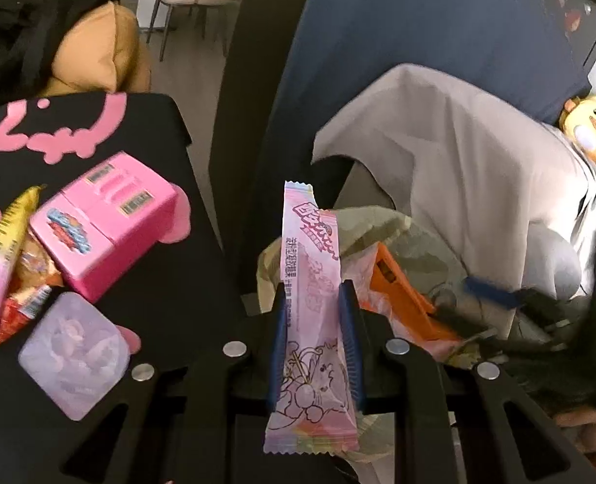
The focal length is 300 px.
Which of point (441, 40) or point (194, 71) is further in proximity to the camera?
point (194, 71)

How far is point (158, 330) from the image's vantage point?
194mm

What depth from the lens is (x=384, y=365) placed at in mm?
74

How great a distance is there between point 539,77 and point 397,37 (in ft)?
1.533

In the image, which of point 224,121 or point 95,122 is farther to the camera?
point 224,121

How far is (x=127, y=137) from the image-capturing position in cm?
30.1

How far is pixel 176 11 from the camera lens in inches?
79.79

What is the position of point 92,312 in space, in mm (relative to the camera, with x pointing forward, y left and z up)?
(175, 148, -54)

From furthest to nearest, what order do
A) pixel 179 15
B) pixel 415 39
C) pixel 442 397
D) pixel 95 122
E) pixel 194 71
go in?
pixel 179 15 → pixel 194 71 → pixel 415 39 → pixel 95 122 → pixel 442 397

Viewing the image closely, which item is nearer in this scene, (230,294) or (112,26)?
(230,294)

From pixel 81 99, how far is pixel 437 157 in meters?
0.495

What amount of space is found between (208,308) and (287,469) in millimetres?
133

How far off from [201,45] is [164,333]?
247.7cm

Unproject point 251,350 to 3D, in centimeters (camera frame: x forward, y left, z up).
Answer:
(8.1, 1.3, -3.1)

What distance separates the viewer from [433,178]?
0.331m

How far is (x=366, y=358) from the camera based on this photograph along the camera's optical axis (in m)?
0.077

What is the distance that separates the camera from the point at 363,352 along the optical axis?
79 millimetres

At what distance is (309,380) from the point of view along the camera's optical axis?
3.82 inches

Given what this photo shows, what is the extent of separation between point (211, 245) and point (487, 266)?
11.00 inches

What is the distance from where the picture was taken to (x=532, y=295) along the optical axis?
20.9 cm

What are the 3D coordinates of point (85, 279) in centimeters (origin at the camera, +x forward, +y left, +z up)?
(15.8, 13.9, -2.7)

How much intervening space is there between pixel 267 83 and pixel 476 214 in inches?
13.68

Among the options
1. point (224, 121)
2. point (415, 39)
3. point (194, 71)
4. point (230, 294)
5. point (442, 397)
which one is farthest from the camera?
point (194, 71)
